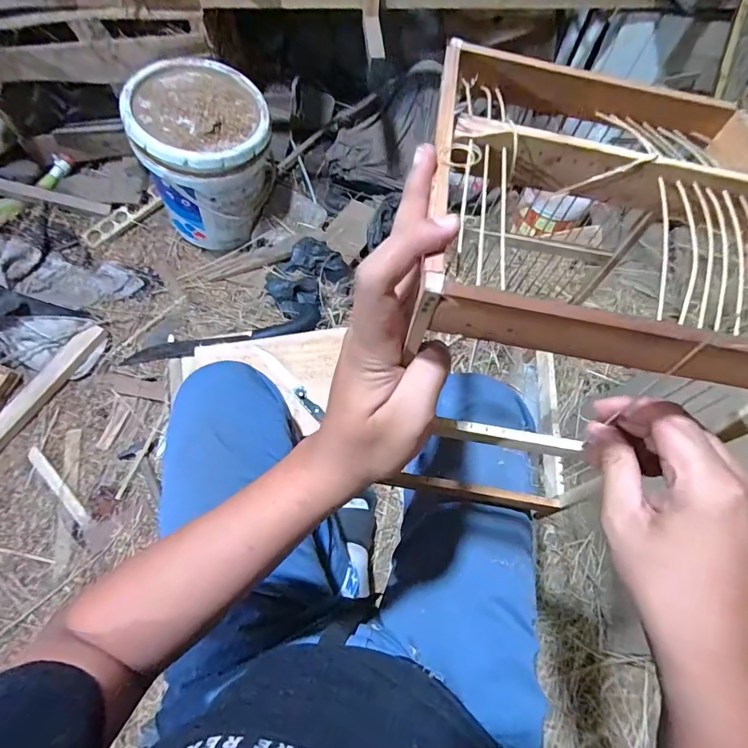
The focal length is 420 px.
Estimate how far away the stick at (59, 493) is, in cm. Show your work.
Endpoints: (29, 450), (88, 525)
True size ~ 20.2 cm
Size in the image = sqrt((88 - 29)**2 + (525 - 450)**2) = 95 px
Depth = focal length * true size / size in the image = 420 * 20.2 / 95 = 89.3 cm
